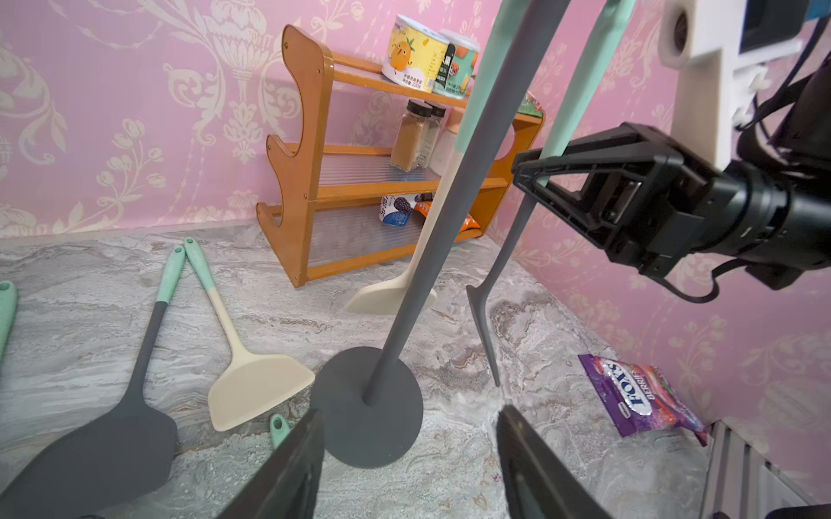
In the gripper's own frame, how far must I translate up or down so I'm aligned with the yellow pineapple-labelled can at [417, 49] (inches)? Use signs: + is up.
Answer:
+5.4
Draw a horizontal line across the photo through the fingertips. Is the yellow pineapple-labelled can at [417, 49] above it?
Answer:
yes
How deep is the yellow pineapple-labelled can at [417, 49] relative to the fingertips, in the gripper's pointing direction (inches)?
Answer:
14.4
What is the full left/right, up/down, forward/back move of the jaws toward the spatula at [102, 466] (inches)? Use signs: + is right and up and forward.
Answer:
[-9.6, -6.0, +2.8]
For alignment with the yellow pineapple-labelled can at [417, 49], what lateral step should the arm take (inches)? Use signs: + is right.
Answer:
+0.2
